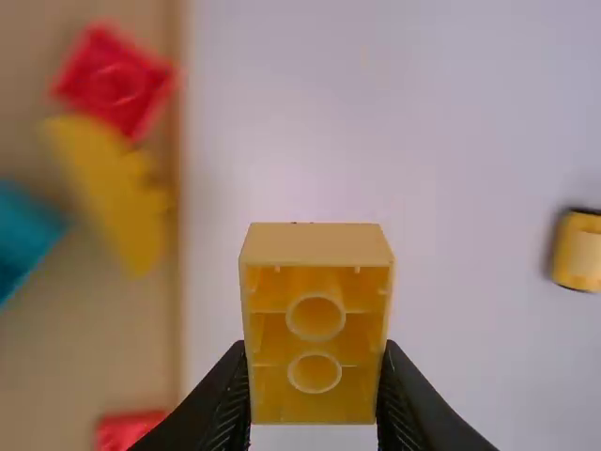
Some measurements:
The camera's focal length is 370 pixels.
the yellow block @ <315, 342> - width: 32 millimeters
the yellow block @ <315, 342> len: 50 millimeters
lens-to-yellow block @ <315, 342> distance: 83 millimeters
